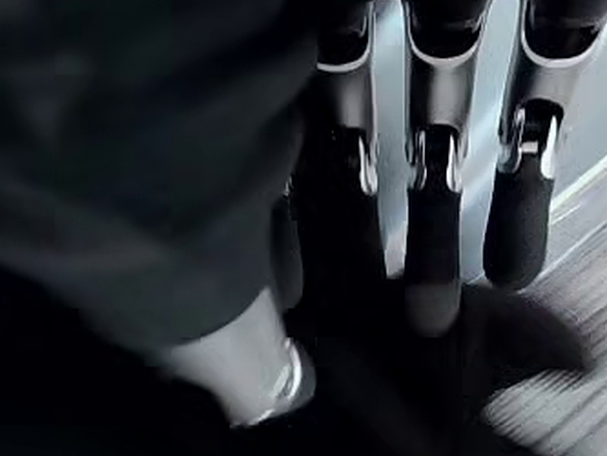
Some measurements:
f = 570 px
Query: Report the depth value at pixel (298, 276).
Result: 11.1 cm.
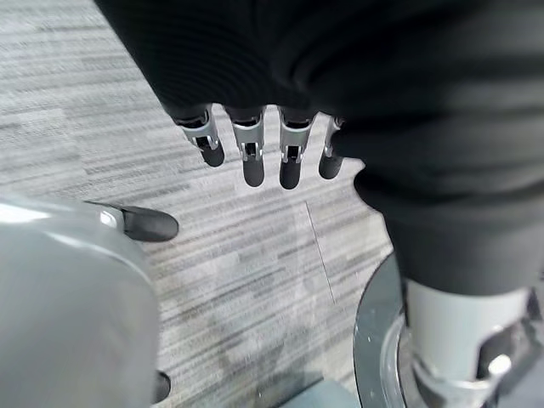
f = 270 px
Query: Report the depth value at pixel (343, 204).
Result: 70.7 cm.
